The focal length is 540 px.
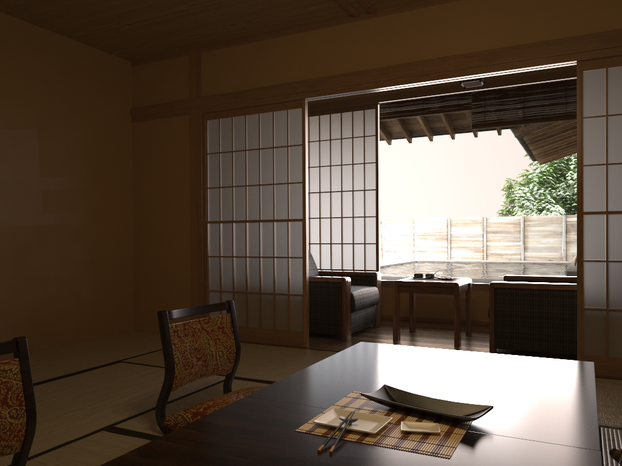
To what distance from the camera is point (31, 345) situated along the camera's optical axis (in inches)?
161

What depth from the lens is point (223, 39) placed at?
14.6 feet

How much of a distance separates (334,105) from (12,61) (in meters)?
3.12

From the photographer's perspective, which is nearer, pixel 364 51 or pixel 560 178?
pixel 364 51

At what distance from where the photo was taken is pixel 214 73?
456 cm

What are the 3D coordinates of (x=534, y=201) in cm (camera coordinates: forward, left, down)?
(1493, -619, -118)

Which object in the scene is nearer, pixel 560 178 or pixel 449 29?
pixel 449 29

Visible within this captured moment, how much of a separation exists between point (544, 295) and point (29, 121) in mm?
3978

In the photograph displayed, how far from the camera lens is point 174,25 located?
415cm

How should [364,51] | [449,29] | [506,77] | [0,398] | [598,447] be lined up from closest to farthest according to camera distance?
[598,447] → [0,398] → [449,29] → [364,51] → [506,77]

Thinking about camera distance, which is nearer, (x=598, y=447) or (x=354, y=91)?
(x=598, y=447)

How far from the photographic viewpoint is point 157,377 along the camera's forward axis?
10.9 feet

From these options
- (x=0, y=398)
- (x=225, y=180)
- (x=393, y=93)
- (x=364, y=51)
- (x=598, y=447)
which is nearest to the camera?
(x=598, y=447)

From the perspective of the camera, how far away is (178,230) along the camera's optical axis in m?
4.76

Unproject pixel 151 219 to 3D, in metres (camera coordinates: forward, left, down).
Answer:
(4.90, 1.45, -0.22)

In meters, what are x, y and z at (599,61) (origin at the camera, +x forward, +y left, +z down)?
(3.29, -1.76, -1.11)

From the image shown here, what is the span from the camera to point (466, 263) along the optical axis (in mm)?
10395

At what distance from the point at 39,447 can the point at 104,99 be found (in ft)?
10.9

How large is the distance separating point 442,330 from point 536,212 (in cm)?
1196

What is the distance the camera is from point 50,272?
423 centimetres

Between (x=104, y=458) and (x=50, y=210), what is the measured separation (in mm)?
2692

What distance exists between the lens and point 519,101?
5098 millimetres

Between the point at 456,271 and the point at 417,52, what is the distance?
15.8ft
